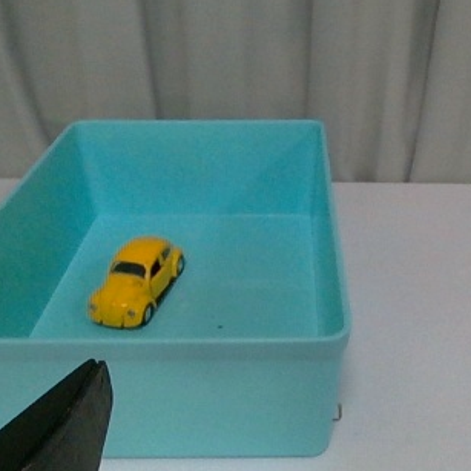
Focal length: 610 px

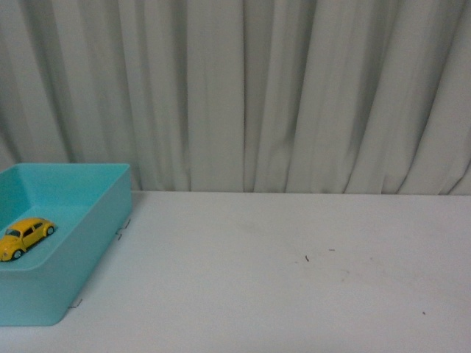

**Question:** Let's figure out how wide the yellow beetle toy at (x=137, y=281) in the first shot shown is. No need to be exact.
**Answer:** It's about 0.05 m across.

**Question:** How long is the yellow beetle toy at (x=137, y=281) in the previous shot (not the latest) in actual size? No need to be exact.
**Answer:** Around 0.08 m, longest side.

